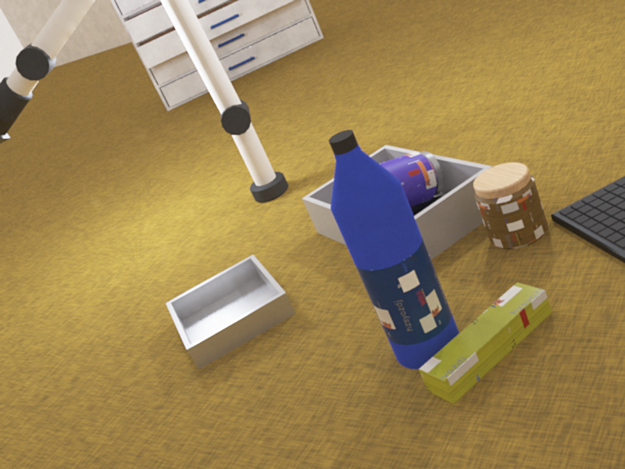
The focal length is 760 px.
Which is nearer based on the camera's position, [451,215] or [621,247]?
[621,247]

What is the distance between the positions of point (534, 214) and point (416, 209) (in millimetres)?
271

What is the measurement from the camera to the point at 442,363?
89.2 centimetres

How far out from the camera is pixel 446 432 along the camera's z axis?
2.773 ft

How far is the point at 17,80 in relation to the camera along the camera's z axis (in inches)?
57.64

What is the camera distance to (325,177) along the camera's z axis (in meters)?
1.641

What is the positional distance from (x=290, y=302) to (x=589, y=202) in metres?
0.470

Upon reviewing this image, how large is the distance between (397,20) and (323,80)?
0.470 m

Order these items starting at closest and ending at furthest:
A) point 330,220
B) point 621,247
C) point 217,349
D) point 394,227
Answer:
point 394,227
point 621,247
point 217,349
point 330,220

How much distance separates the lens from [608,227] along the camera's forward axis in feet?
3.392

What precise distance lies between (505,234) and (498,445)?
1.234 ft

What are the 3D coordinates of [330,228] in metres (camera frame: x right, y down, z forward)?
(0.031, -0.010, 1.351)

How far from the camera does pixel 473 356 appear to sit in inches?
34.77

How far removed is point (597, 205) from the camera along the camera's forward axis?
1088 millimetres

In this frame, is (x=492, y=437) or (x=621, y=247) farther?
(x=621, y=247)

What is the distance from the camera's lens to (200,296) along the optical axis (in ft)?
4.356

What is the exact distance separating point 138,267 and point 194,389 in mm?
556

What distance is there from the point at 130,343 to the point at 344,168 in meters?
0.647

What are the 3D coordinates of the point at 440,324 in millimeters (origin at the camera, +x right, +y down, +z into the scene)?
(157, 111, 936)

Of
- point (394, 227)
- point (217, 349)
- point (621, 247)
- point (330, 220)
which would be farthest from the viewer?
point (330, 220)

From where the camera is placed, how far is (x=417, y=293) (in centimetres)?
90.8

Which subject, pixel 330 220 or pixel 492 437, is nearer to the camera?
pixel 492 437

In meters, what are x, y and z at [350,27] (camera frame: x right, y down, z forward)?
(0.140, -0.763, 2.809)
